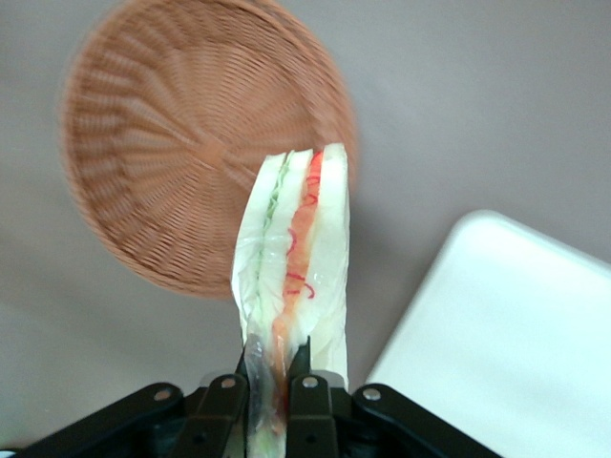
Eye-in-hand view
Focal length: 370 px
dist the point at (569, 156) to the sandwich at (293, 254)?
13.8 inches

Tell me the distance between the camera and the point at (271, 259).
6.0 inches

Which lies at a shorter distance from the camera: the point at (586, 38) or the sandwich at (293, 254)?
The sandwich at (293, 254)

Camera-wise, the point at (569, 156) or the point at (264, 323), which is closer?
The point at (264, 323)

